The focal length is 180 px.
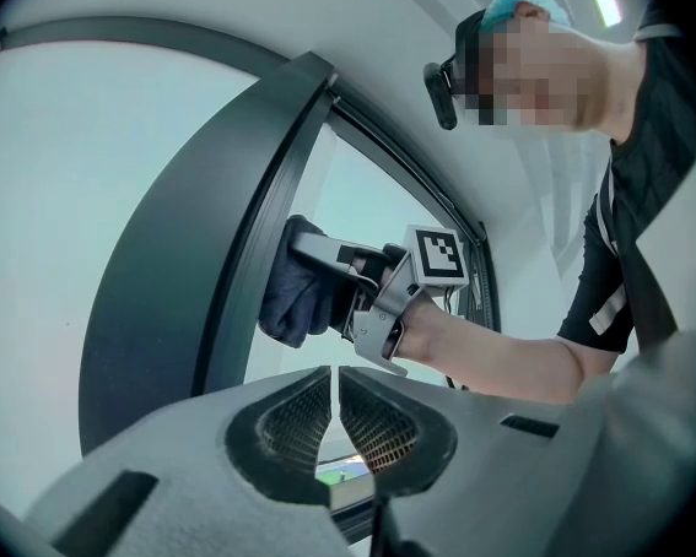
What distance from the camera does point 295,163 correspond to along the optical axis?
0.675 feet

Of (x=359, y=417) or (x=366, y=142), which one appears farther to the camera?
(x=366, y=142)

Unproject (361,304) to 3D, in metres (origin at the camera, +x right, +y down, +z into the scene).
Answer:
(0.016, 0.031, 0.219)

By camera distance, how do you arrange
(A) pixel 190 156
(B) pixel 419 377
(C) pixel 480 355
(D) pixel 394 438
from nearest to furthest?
(D) pixel 394 438, (A) pixel 190 156, (C) pixel 480 355, (B) pixel 419 377

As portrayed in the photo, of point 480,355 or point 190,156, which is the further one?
point 480,355

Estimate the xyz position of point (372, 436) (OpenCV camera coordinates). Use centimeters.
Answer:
(1.4, 8.0, 7.7)

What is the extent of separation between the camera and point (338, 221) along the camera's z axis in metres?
0.407

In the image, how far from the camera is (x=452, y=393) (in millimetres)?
71

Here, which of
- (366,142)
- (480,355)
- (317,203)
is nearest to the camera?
(480,355)

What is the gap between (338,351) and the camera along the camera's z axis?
1.251ft

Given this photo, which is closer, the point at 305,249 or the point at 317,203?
the point at 305,249

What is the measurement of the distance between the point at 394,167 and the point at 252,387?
0.595m

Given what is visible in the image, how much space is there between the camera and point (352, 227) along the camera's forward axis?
1.415 feet

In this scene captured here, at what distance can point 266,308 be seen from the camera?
174 mm

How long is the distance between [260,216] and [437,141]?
0.602 m

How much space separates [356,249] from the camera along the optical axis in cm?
18.8

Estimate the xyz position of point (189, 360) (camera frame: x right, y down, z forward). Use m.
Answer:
(-0.106, 0.056, 0.094)

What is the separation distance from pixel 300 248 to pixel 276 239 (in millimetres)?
28

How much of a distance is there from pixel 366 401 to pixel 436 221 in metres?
0.744

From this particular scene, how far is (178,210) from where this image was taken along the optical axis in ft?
0.333

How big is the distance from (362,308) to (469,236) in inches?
28.02

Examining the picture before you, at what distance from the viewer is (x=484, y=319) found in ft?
2.160

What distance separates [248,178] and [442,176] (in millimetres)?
587
